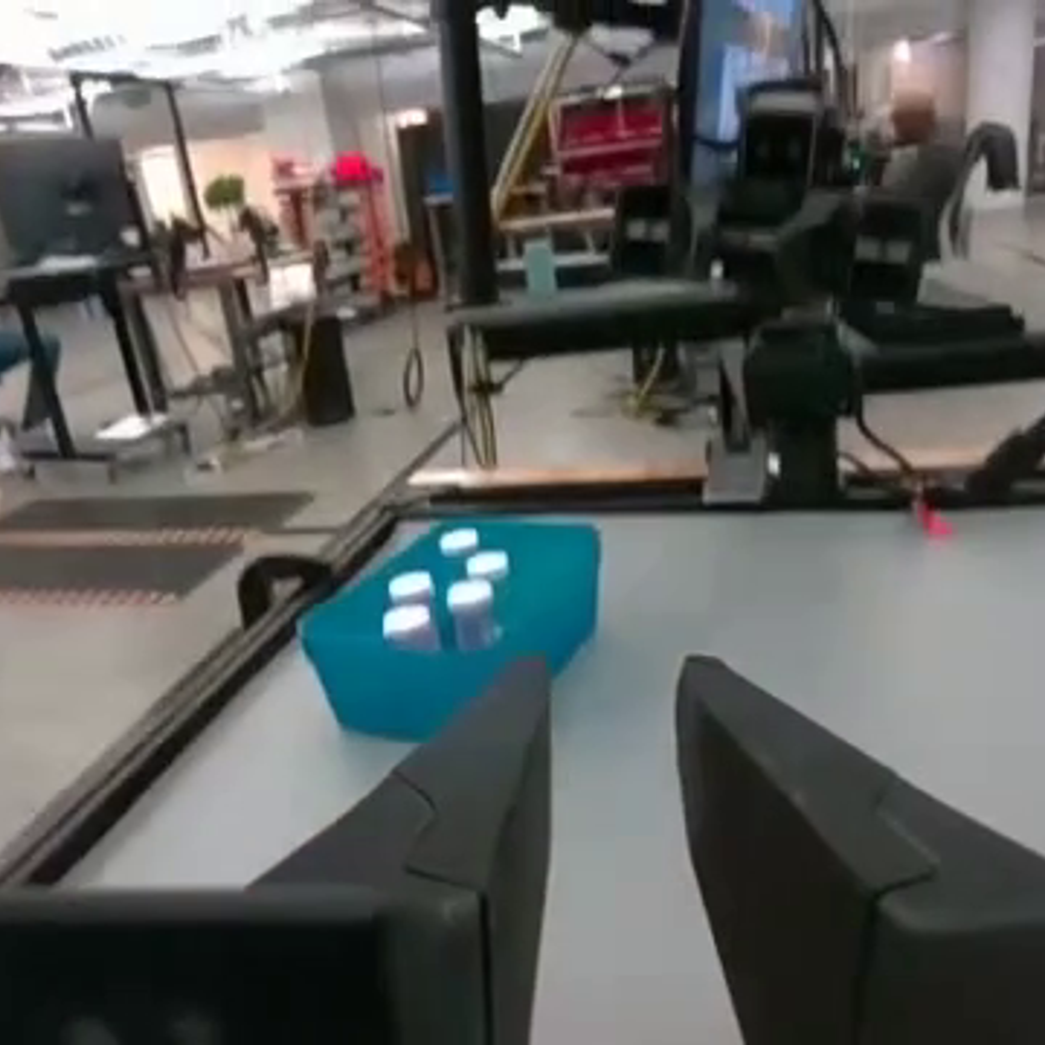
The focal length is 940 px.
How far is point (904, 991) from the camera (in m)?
0.053
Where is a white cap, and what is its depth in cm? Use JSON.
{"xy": [486, 567], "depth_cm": 61.4}
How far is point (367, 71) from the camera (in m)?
4.319
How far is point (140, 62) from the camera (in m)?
4.309
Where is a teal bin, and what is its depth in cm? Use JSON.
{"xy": [396, 692], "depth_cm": 53.8}
